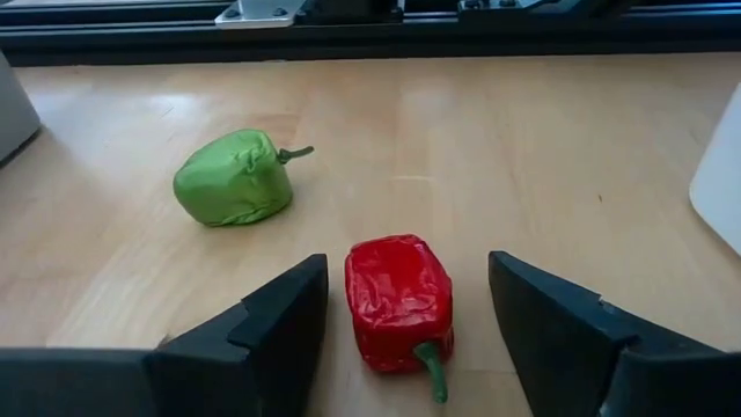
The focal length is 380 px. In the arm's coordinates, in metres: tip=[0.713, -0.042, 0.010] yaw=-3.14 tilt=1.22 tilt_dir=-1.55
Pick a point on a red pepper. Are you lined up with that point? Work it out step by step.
Red pepper: pixel (398, 300)
Going straight down, the gripper lands at: (408, 278)
Gap right in the image ≈ -0.003 m
Gap up in the image ≈ -0.019 m
Image right, in the arm's axes = (cos(yaw), sin(yaw)) = (cos(-3.14), sin(-3.14)) = (-1.000, -0.002)
Image up, in the arm's axes = (-sin(yaw), cos(yaw)) = (0.002, -1.000)
Move = gap right * image right + gap up * image up = -0.003 * (-1.000, -0.002) + (-0.019) * (0.002, -1.000) = (0.003, 0.019) m
Target = tip + move = (0.713, -0.042) + (0.003, 0.019) = (0.716, -0.023) m
Length of the move = sqrt(0.003^2 + 0.019^2) = 0.019 m
Lined up (within 0.02 m)? 0.019 < 0.02, so yes
